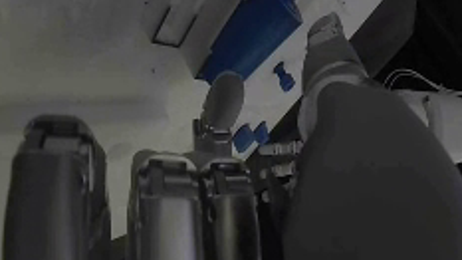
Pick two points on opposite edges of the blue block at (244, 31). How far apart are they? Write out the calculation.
Actual size: about 2.7 cm
Edges: (228, 19), (271, 52)
Apparent size = sqrt((271 - 228)^2 + (52 - 19)^2) = 54 px
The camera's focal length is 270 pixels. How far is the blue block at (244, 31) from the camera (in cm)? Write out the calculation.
Depth = focal length * actual size / apparent size = 270 * 2.7 / 54 = 13.5 cm
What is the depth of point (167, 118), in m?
0.192
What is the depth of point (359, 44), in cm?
37.9
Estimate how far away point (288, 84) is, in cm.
23.8
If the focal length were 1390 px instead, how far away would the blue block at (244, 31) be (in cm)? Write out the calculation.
Depth = focal length * actual size / apparent size = 1390 * 2.7 / 54 = 69.5 cm
